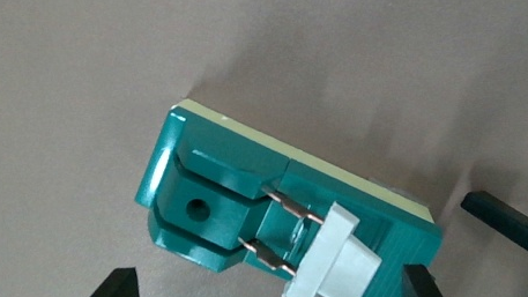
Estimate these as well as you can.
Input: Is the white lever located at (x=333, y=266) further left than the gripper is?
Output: no
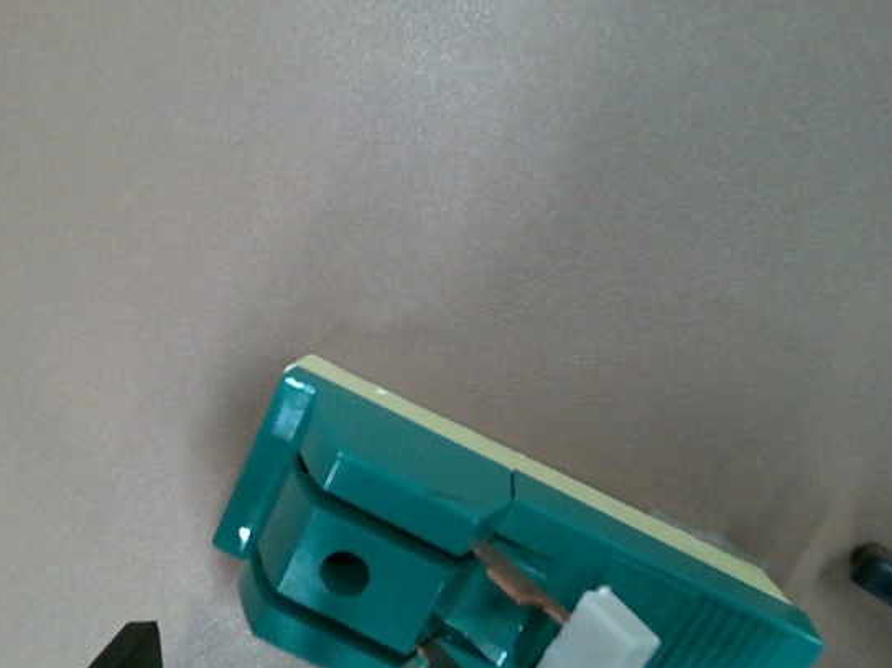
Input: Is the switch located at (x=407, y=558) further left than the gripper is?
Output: no
